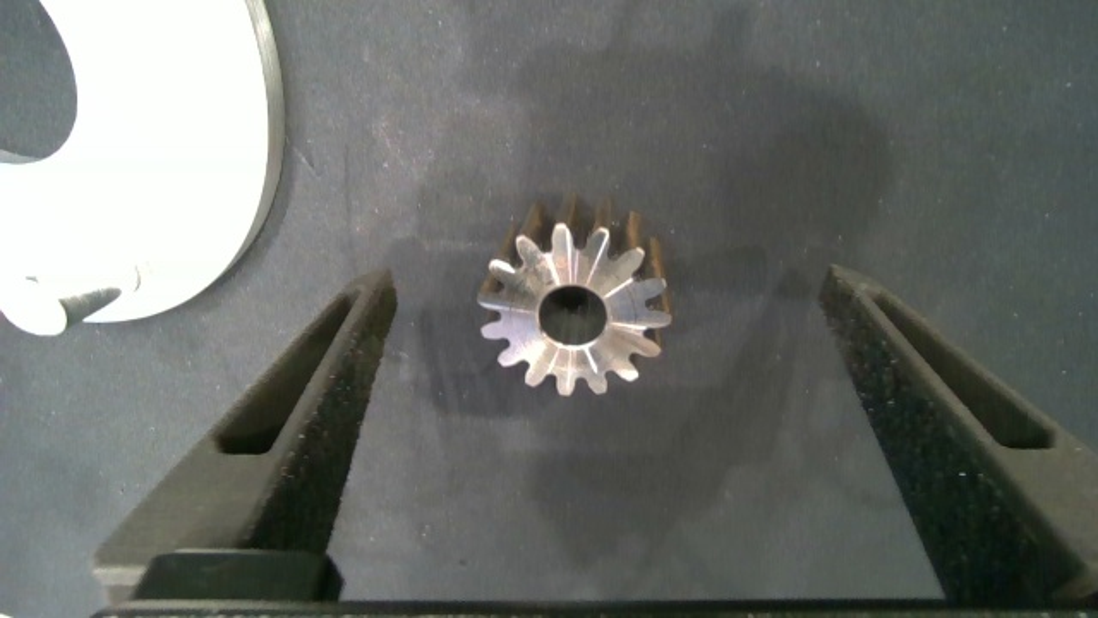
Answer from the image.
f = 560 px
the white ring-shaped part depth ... 13.4 centimeters.
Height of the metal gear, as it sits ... 2.9 centimeters.
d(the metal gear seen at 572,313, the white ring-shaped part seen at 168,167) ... 10.4 centimeters.
